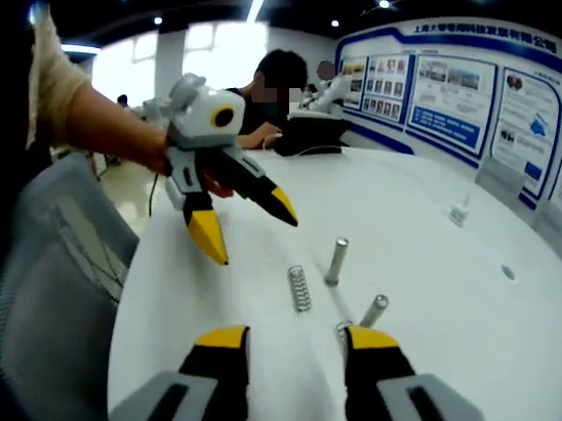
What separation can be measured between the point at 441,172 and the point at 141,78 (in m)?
5.044

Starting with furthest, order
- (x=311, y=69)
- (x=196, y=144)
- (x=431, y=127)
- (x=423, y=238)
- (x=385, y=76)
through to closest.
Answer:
1. (x=311, y=69)
2. (x=385, y=76)
3. (x=431, y=127)
4. (x=423, y=238)
5. (x=196, y=144)

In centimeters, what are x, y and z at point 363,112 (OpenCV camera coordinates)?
(137.2, -171.6, 323.6)

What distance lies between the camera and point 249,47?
11.246 feet

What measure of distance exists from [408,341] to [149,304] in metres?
0.264

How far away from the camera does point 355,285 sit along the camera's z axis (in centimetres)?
22.0

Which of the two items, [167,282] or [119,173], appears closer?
[167,282]

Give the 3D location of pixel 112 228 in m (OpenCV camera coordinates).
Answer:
(-0.232, 0.020, 0.229)

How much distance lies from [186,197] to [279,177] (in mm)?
317

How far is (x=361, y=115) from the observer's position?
330.3 centimetres

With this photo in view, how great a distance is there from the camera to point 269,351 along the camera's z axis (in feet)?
0.499

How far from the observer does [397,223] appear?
13.26 inches

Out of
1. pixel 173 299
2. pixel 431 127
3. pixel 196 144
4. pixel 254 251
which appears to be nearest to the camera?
pixel 173 299

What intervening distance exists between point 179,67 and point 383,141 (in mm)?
4085

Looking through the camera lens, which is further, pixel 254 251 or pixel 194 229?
pixel 254 251

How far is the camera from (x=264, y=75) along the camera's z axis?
0.705 metres

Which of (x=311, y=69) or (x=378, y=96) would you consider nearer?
(x=378, y=96)

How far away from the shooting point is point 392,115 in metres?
2.574

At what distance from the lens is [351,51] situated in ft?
10.514

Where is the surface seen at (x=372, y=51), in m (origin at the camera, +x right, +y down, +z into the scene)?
(1.442, -2.704, 2.638)

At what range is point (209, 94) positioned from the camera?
18.2 cm

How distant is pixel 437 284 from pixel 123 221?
1.445 ft

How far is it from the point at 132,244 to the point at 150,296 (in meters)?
0.110
